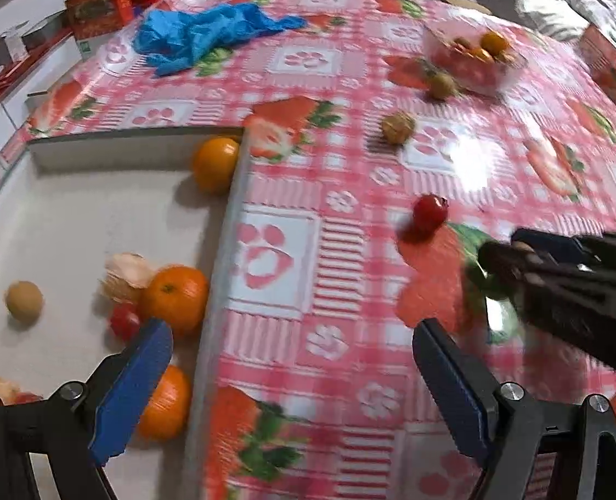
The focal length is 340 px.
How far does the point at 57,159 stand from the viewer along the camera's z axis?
0.224 metres

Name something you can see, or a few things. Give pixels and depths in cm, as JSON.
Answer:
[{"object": "blue crumpled cloth", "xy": [201, 32], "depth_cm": 32.3}, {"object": "white tray", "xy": [80, 204], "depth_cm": 21.4}]

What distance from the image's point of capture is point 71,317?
168mm

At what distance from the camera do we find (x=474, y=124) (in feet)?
0.892

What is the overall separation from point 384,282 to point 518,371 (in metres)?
0.099

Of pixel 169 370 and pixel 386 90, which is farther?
pixel 386 90

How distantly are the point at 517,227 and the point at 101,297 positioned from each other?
28.2 centimetres

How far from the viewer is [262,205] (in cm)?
21.9

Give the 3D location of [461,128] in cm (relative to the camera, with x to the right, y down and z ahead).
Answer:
(13.9, -10.6, 26.7)

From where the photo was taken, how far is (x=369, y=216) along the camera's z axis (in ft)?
0.706

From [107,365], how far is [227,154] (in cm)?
15.2

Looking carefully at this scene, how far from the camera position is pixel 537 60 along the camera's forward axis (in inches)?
14.98

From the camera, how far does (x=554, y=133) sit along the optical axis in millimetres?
275

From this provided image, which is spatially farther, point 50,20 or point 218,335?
point 50,20

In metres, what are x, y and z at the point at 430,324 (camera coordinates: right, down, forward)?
(0.041, 0.025, 0.105)

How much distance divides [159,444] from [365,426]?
10.3 centimetres

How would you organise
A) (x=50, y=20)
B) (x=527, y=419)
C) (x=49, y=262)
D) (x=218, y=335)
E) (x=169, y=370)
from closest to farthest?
(x=527, y=419)
(x=169, y=370)
(x=218, y=335)
(x=49, y=262)
(x=50, y=20)

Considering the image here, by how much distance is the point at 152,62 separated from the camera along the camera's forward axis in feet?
1.082
